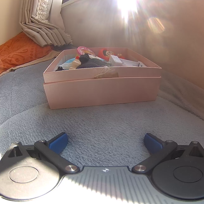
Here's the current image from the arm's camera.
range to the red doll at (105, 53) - 296 millimetres.
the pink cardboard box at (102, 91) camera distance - 180 millimetres.
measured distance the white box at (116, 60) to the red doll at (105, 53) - 110 millimetres.
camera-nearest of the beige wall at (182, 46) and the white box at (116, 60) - The white box.
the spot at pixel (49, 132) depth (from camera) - 141 millimetres.
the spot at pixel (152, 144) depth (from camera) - 100 millimetres.
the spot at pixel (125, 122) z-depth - 158 millimetres.
